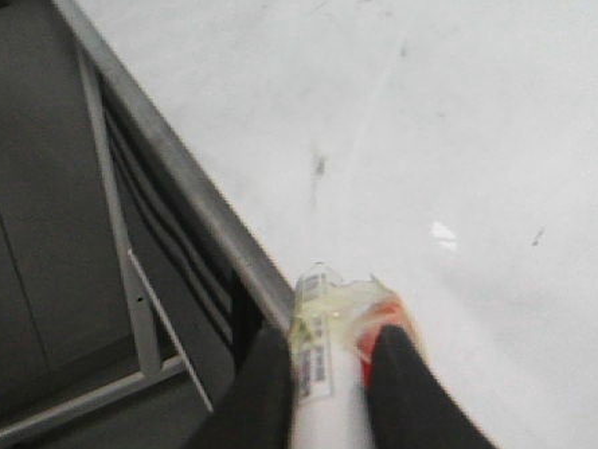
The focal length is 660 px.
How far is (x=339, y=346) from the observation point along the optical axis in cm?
11.1

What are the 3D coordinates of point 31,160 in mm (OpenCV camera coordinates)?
(-374, -90, 951)

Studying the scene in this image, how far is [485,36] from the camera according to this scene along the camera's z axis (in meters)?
0.311

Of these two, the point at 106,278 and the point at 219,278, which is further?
the point at 106,278

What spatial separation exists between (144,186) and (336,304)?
2.051 ft

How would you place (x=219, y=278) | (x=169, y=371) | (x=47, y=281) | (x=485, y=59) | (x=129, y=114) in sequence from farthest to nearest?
(x=169, y=371), (x=47, y=281), (x=219, y=278), (x=129, y=114), (x=485, y=59)

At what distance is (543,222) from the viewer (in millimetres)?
264

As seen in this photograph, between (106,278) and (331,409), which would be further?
(106,278)

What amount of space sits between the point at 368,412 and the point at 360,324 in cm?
2.4

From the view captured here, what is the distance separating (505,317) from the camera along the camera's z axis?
0.263 metres

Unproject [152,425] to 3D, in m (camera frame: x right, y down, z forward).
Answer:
(-0.283, 0.389, 1.321)

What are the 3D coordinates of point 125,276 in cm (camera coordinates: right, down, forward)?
(-28.1, 8.4, 109.8)

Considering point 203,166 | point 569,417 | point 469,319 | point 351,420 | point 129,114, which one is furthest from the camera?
point 129,114

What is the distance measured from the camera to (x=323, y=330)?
0.117 metres

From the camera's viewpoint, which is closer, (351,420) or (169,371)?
(351,420)

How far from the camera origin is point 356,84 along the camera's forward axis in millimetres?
361

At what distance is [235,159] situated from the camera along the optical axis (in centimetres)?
41.3

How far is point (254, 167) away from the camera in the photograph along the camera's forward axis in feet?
1.305

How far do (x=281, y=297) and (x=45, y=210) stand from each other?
75.8 cm

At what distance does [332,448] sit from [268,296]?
0.878 feet

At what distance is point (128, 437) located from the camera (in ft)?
4.284

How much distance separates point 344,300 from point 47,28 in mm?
839

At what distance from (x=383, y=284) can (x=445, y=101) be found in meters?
0.094
